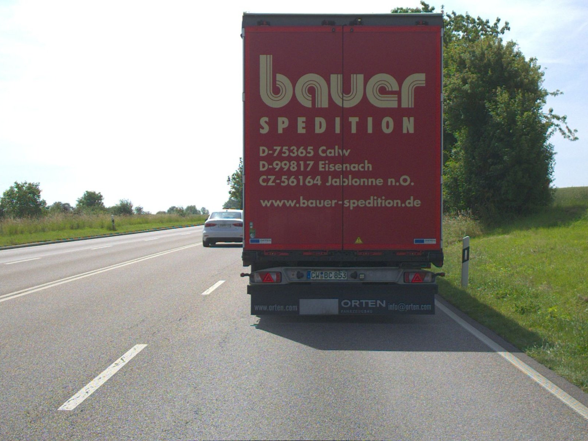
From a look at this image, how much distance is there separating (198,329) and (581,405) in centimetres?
665

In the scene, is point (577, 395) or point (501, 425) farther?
point (577, 395)

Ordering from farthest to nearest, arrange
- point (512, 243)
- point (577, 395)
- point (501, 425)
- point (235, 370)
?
1. point (512, 243)
2. point (235, 370)
3. point (577, 395)
4. point (501, 425)

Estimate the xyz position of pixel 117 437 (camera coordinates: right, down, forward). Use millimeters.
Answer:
(-1146, 1404, 8187)

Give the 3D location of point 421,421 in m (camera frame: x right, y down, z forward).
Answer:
(0.90, 1.41, 8.87)

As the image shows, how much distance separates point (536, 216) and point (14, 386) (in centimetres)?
3457

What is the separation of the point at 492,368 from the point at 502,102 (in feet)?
113

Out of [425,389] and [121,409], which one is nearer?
[121,409]

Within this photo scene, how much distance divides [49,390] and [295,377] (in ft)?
7.23

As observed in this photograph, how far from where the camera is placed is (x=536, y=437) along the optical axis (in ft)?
27.1

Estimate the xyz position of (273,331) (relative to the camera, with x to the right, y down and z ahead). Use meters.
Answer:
(-0.25, 1.33, 15.18)

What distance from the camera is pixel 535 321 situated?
1676 centimetres

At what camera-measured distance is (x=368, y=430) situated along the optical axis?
858 cm

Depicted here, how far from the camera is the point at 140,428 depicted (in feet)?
28.2

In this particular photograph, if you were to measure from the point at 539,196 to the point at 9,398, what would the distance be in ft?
118

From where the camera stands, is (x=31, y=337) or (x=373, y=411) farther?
(x=31, y=337)

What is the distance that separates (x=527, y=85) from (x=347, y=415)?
37676mm

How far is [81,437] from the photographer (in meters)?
8.19

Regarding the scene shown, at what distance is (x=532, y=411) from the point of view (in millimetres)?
9531

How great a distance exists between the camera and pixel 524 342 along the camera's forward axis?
46.5 feet

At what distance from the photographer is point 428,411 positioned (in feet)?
30.6

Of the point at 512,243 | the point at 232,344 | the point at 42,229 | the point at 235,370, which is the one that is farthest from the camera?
the point at 42,229

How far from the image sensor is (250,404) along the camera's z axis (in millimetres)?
9602
